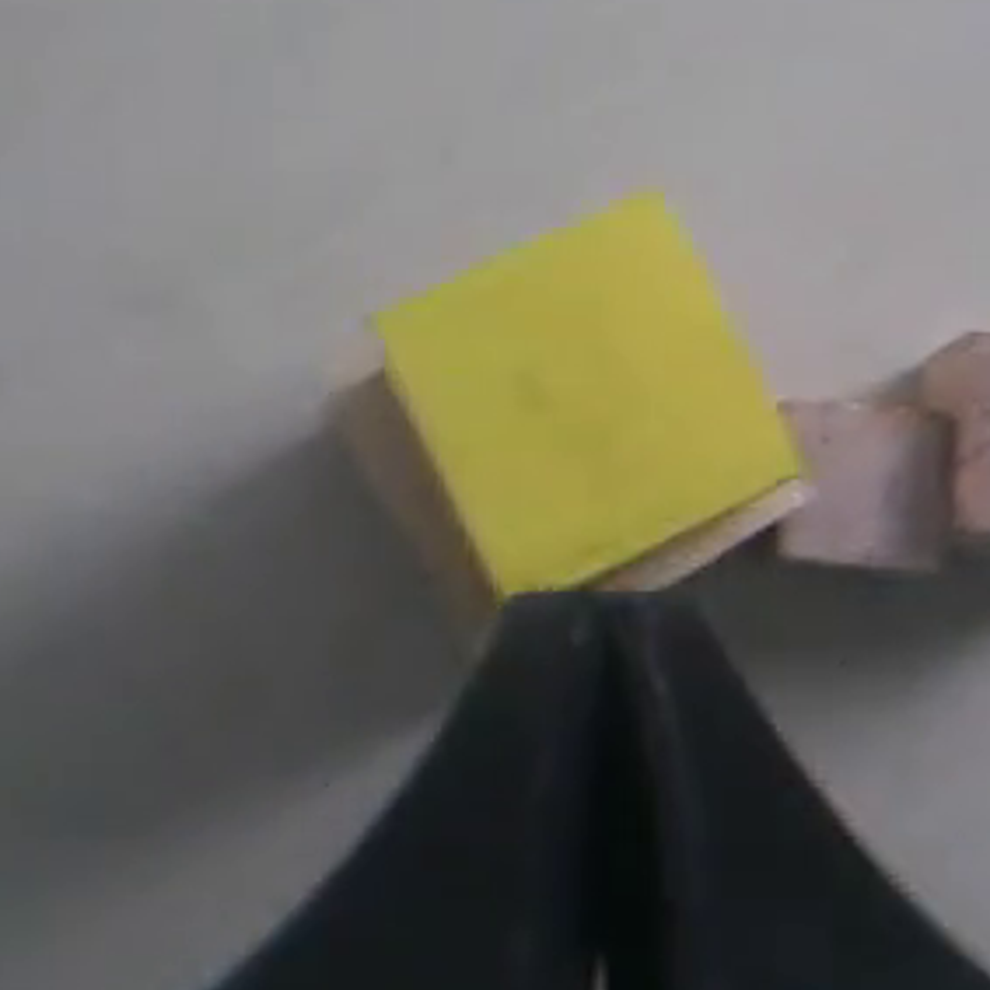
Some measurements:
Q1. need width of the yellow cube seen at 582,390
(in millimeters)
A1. 57 millimeters

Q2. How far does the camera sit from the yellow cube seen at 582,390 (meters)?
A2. 0.297 meters

